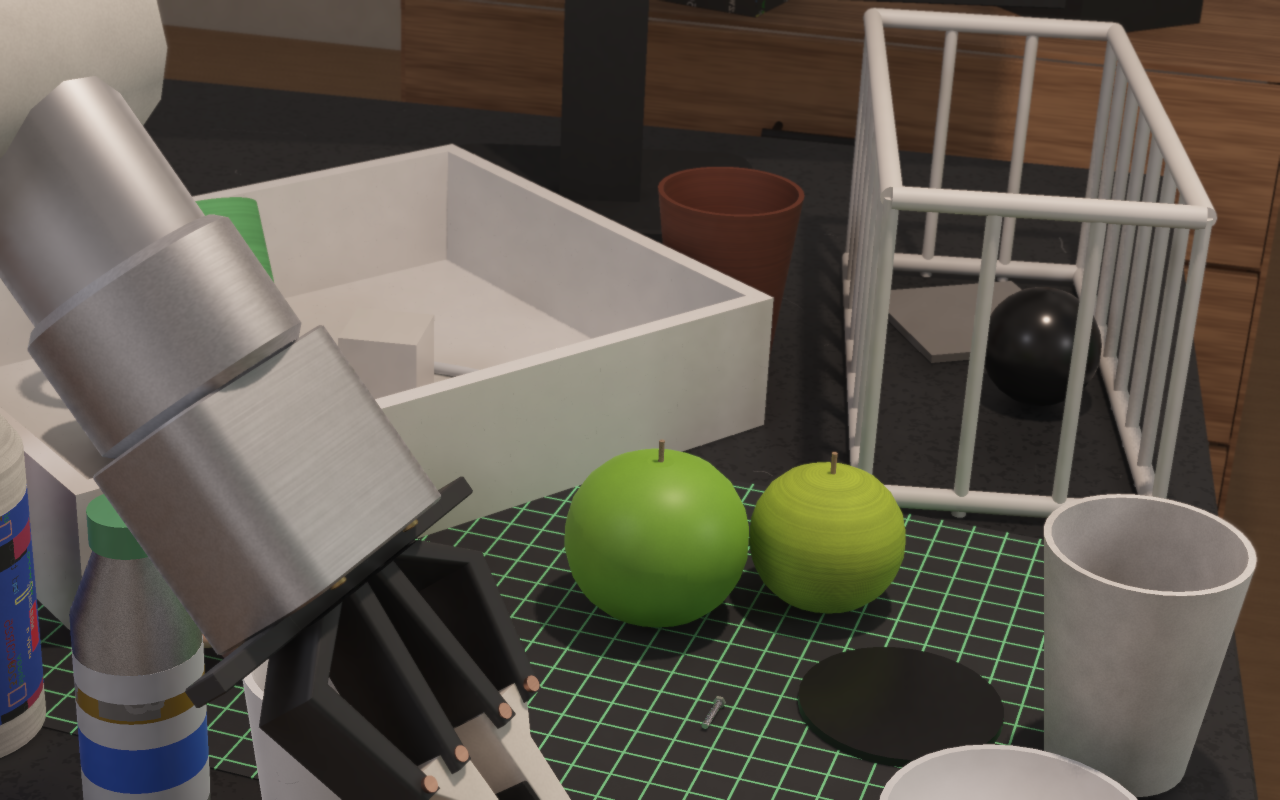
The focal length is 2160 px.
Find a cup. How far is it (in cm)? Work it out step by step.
Pixel: (1133, 639)
Edge pixels: (1076, 760), (1166, 499)
Size in pixels = sqrt((1166 - 1076)^2 + (760 - 499)^2) = 276 px
Actual size: about 11.4 cm
Depth = focal length * actual size / size in pixels = 2160 * 11.4 / 276 = 89.2 cm
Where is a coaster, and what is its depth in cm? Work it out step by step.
Pixel: (898, 704)
Edge pixels: (799, 707), (1003, 707)
Size in pixels = 1003 - 799 = 204 px
Actual size: about 8.8 cm
Depth = focal length * actual size / size in pixels = 2160 * 8.8 / 204 = 93.2 cm
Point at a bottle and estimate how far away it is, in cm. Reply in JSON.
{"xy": [135, 674], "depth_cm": 77.8}
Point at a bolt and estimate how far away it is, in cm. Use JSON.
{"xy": [713, 711], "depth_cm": 91.6}
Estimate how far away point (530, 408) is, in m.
1.065
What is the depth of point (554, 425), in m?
1.080
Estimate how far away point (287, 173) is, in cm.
151.9
